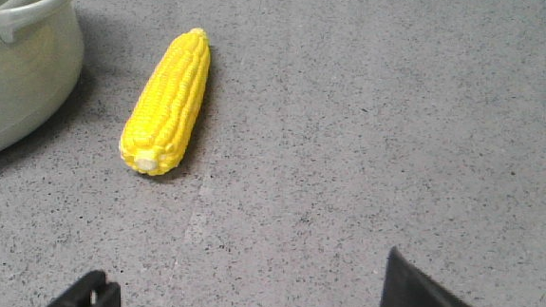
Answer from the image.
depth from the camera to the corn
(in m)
0.344
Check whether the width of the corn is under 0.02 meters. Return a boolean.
false
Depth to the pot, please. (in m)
0.337
